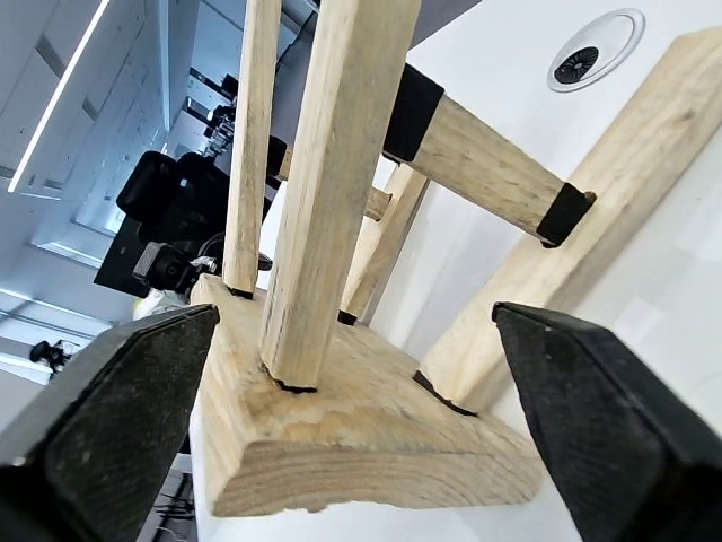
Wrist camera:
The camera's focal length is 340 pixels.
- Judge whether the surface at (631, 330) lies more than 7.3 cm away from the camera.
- yes
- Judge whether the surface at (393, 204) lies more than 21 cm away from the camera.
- yes
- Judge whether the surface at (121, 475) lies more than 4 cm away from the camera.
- yes
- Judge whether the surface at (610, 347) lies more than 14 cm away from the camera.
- no
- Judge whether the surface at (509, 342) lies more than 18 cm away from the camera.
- no
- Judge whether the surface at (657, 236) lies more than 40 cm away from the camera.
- no
